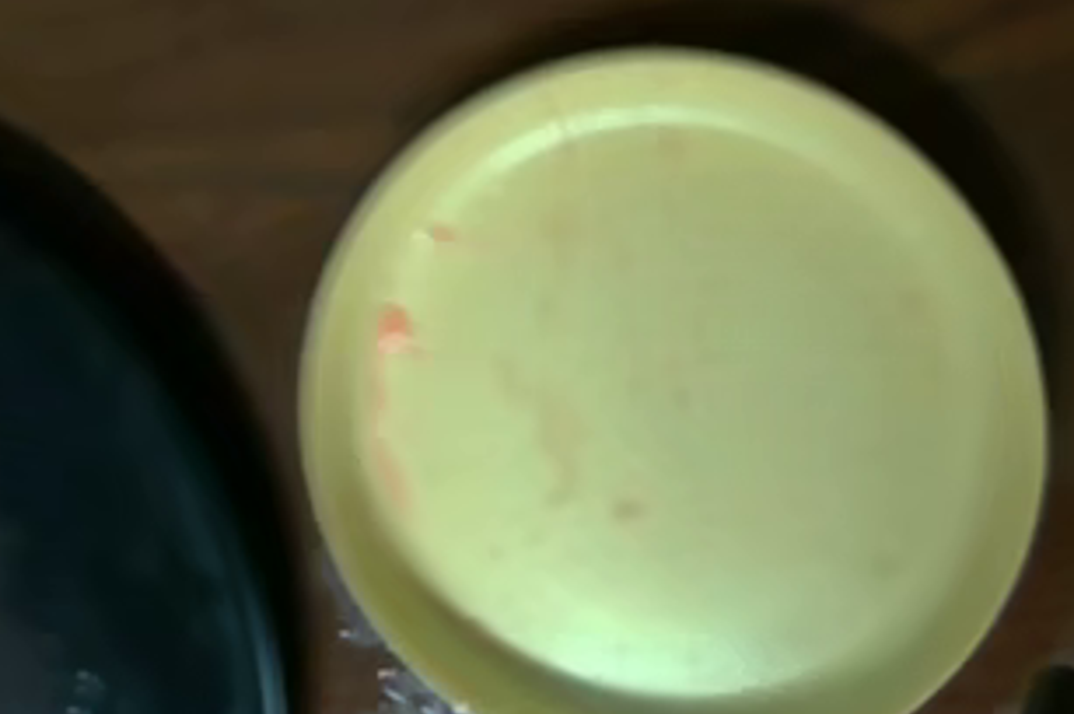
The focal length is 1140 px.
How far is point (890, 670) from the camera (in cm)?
29.4
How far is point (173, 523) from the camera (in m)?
0.363
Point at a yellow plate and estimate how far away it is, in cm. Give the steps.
Position in the image: (673, 369)
Edges: (302, 416), (1044, 416)
Size in the image = 1044 - 302 = 742 px
Physical size ≈ 19.4 cm
Depth = focal length × physical size / size in the image = 1140 × 19.4 / 742 = 29.8 cm
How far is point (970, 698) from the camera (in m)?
0.305
